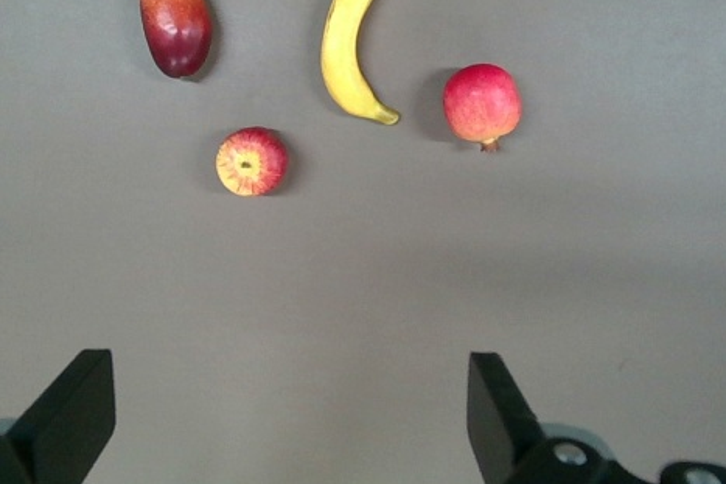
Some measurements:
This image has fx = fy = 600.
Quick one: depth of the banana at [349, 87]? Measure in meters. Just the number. 0.612
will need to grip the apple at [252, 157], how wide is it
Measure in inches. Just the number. 2.7
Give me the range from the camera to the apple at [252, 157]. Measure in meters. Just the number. 0.589
